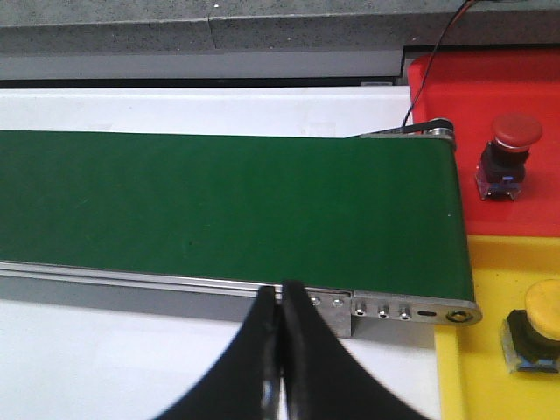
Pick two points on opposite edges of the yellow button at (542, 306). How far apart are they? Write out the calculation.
Real span ≈ 3.2 cm
Edge pixels: (542, 281), (542, 334)
Apparent span = 334 − 281 = 53 px
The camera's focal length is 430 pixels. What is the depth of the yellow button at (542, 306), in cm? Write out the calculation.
Depth = focal length × real span / apparent span = 430 × 3.2 / 53 = 26.0 cm
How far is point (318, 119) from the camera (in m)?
0.508
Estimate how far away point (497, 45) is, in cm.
47.3
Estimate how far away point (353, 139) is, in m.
0.375
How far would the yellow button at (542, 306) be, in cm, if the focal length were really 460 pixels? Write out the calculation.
Depth = focal length × real span / apparent span = 460 × 3.2 / 53 = 27.8 cm
